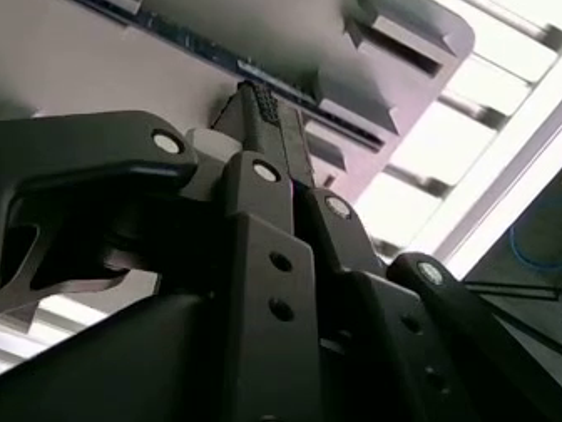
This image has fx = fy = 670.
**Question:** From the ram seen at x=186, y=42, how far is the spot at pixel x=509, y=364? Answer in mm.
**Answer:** 170 mm.

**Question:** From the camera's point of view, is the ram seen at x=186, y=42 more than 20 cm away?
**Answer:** Yes.

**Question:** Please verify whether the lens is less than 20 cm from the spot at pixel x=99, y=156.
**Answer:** Yes.

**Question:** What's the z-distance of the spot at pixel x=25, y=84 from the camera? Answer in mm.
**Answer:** 261 mm.

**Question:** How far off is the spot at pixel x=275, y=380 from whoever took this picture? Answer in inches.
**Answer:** 3.0 in.

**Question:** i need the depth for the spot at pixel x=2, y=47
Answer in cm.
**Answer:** 25.2 cm.

